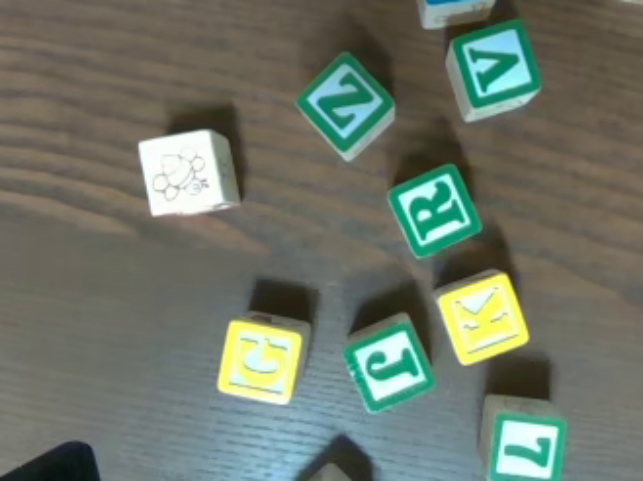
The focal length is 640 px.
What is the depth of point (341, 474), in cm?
28.3
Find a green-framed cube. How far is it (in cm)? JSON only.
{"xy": [346, 106], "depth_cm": 25.2}
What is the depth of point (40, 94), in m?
0.281
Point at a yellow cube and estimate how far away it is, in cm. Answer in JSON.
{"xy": [477, 302], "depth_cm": 25.6}
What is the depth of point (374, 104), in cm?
25.3
